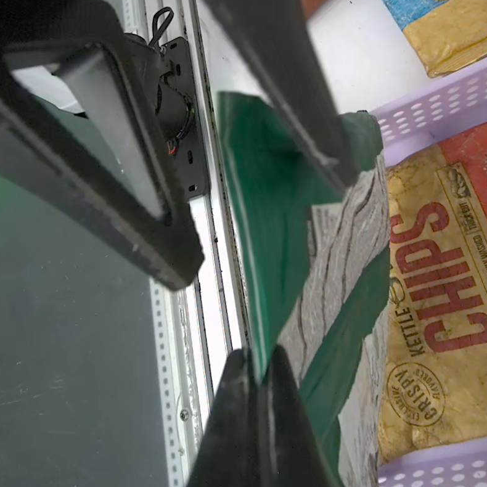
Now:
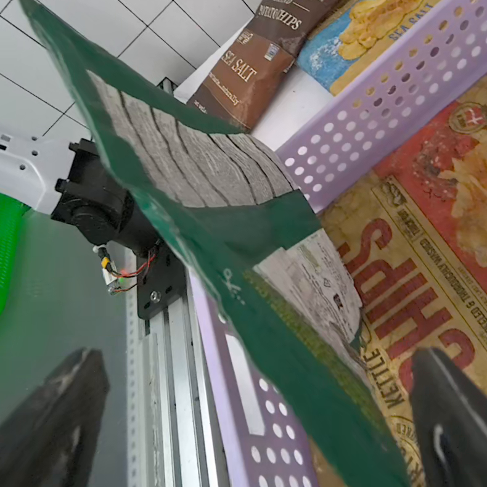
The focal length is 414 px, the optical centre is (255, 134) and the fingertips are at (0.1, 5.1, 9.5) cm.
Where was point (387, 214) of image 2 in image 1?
[448, 202]
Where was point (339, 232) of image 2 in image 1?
[396, 203]
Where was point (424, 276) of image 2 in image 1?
[468, 265]
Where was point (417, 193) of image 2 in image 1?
[482, 191]
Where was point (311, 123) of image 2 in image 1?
[402, 101]
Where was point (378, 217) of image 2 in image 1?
[438, 202]
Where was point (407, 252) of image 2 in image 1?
[459, 242]
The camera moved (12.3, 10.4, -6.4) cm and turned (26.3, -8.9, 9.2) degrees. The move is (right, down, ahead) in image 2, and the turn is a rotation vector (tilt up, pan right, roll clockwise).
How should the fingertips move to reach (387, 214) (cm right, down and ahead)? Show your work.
Same point in image 1: (448, 202)
Lens distortion: small
With the camera's turn undone = (448, 202) rotated by (-26.3, 8.9, -9.2) degrees = (615, 398)
Disparity in x = 615 - 387 = 228 px
Pixels from centre = 615 - 255 = 360 px
Depth = (focal length * move right - pixels from centre * move ahead) / disparity = (414 * 12.3 - 360 * (-6.4)) / 228 = (5092.2 - (-2304)) / 228 = 7396.2 / 228 = 32.4 cm
Right of the camera ≈ 10.3 cm
Down from the camera ≈ 5.9 cm
From the fingertips = (right, down, depth) - fingertips = (10.3, 5.9, 32.4) - (0.1, 5.1, 9.5) = (10.2, 0.8, 22.9) cm
Would the fingertips close on that exact spot? no
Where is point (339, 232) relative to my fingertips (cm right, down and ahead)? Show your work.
Same point in image 1: (396, 203)
Lens distortion: small
With the camera's turn undone = (396, 203) rotated by (-26.3, 8.9, -9.2) degrees = (543, 408)
Disparity in x = 543 - 339 = 204 px
Pixels from centre = 543 - 255 = 288 px
Depth = (focal length * move right - pixels from centre * move ahead) / disparity = (414 * 12.3 - 288 * (-6.4)) / 204 = (5092.2 - (-1843.2)) / 204 = 6935.4 / 204 = 34.0 cm
Right of the camera ≈ 6.9 cm
Down from the camera ≈ 7.5 cm
From the fingertips = (right, down, depth) - fingertips = (6.9, 7.5, 34.0) - (0.1, 5.1, 9.5) = (6.8, 2.4, 24.5) cm
Would the fingertips close on that exact spot? no
